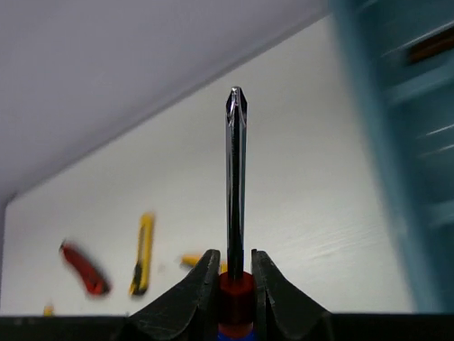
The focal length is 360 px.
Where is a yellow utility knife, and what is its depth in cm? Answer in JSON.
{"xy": [140, 284], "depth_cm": 53.3}
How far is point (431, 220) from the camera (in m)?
0.295
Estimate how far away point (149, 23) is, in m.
0.439
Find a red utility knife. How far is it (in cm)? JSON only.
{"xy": [97, 286], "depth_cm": 58.7}
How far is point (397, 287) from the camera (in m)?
0.344
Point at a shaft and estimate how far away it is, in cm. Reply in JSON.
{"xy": [235, 262], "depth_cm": 12.2}
